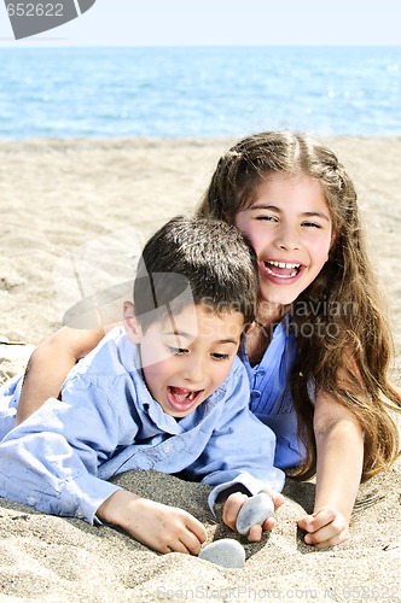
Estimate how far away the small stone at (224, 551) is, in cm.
215.2
